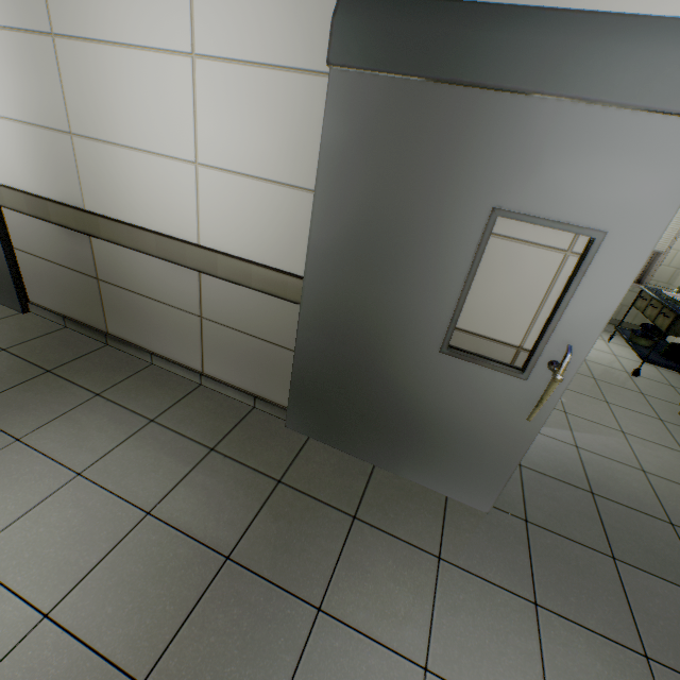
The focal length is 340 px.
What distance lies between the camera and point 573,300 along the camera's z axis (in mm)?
1496

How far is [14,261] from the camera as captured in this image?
297cm

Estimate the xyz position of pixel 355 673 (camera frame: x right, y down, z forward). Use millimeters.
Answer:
(63, 1364, 1393)

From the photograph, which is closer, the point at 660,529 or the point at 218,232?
the point at 218,232

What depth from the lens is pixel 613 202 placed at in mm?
1312

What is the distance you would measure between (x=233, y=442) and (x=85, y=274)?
1.85m

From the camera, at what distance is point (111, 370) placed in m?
2.71

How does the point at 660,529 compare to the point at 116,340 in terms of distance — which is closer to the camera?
the point at 660,529

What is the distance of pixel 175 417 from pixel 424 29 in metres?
2.53

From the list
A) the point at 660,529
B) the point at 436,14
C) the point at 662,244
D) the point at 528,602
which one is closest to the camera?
the point at 436,14

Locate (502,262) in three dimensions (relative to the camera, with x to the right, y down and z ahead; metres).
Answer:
(0.77, -0.36, 1.61)

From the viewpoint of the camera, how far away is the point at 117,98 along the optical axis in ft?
6.53

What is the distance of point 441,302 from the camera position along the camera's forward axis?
1.71 metres

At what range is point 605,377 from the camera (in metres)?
4.09

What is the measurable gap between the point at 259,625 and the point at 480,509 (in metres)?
1.42

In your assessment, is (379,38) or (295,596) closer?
(379,38)

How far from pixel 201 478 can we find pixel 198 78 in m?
2.21

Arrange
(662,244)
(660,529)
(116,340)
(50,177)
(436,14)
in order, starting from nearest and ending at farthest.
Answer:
1. (436,14)
2. (660,529)
3. (50,177)
4. (116,340)
5. (662,244)

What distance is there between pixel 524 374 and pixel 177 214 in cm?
223

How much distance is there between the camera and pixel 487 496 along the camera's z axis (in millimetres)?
2096

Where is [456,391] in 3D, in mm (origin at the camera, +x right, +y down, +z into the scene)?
(644, 285, 1882)

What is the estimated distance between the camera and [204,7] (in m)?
1.63

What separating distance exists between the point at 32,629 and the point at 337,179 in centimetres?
229
